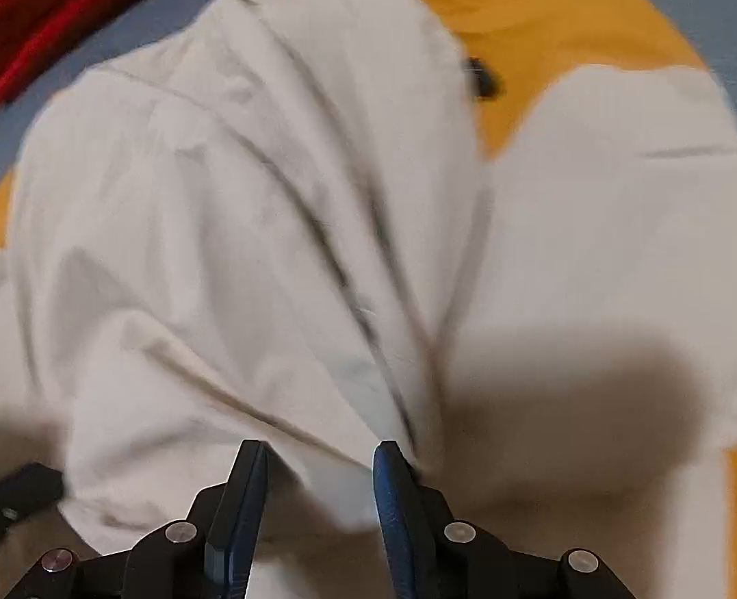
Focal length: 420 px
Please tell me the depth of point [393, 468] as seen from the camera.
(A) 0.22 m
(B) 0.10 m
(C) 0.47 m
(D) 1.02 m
(B) 0.10 m
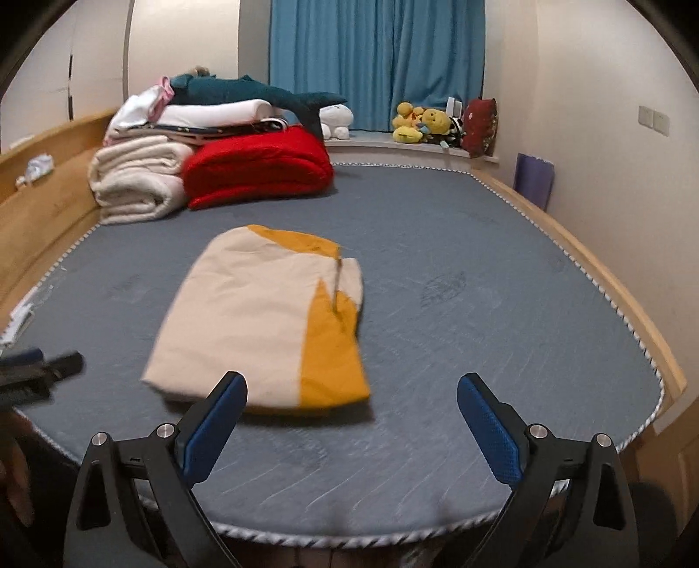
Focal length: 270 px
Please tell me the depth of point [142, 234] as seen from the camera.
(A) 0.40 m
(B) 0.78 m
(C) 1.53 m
(B) 0.78 m
